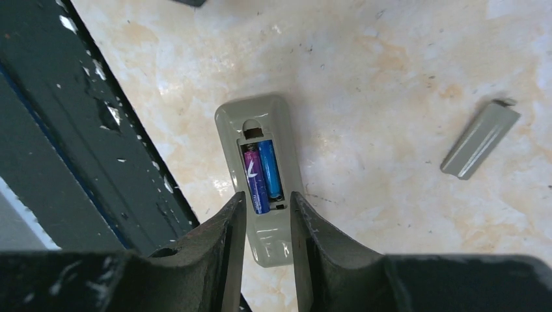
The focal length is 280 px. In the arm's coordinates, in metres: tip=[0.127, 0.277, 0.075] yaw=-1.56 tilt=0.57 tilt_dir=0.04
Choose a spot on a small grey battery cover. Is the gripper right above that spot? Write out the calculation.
Small grey battery cover: at (489, 127)
Spot straight below the gripper: (271, 169)
Gap right in the image: about 0.148 m
Gap up in the image: about 0.029 m
Image right, in the arm's axes = (cos(yaw), sin(yaw)) = (cos(-1.56), sin(-1.56)) = (0.011, -1.000)
Image up, in the arm's axes = (-sin(yaw), cos(yaw)) = (1.000, 0.011)
Move = gap right * image right + gap up * image up = 0.148 * (0.011, -1.000) + 0.029 * (1.000, 0.011) = (0.031, -0.148) m
Target = tip + move = (0.127, 0.277) + (0.031, -0.148) = (0.158, 0.129) m
Distance to move = sqrt(0.031^2 + (-0.148)^2) = 0.151 m
Lined up (within 0.02 m)? 0.151 >= 0.02, so no
